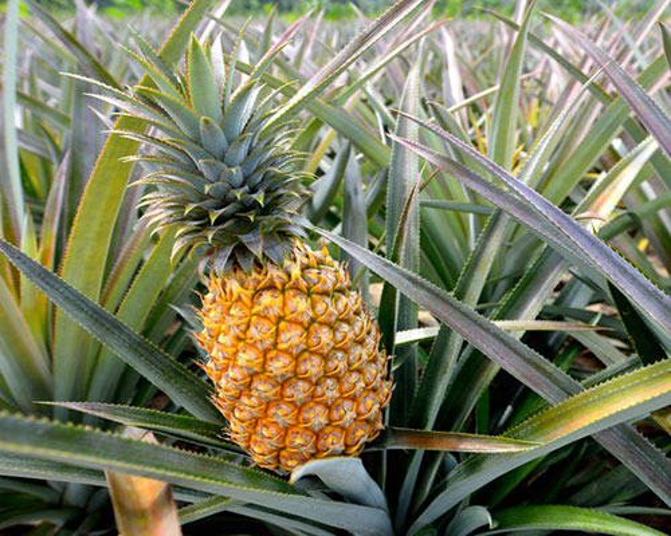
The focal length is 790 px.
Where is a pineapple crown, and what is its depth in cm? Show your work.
Location: (215, 157)
Endpoints: (137, 36), (258, 259)
Size in pixels = √((258 - 137)² + (259 - 36)²) = 254 px
Actual size ≈ 17.2 cm
Distance from the camera = focal length · actual size / size in pixels = 790 · 17.2 / 254 = 53.5 cm
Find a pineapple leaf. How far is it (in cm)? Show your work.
Location: (156, 421)
Endpoints: (48, 402), (235, 446)
Size in pixels = √((235 - 48)² + (446 - 402)²) = 192 px
Actual size ≈ 13.5 cm
Distance from the camera = focal length · actual size / size in pixels = 790 · 13.5 / 192 = 55.5 cm
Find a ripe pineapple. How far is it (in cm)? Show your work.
Location: (258, 264)
Endpoints: (145, 43), (330, 453)
Size in pixels = √((330 - 145)² + (453 - 43)²) = 450 px
Actual size ≈ 30.6 cm
Distance from the camera = focal length · actual size / size in pixels = 790 · 30.6 / 450 = 53.7 cm
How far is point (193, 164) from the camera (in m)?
0.546
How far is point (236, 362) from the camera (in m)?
0.531
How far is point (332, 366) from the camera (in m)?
0.532
